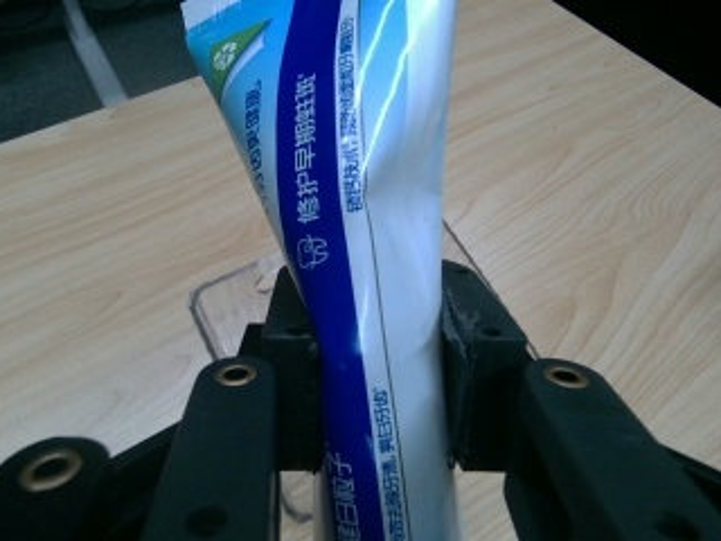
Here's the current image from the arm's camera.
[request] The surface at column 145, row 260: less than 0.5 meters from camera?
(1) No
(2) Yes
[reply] 2
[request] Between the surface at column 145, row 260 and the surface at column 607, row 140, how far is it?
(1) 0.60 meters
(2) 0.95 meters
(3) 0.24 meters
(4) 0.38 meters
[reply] 4
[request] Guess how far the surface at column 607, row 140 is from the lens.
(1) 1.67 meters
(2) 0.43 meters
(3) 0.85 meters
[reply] 2
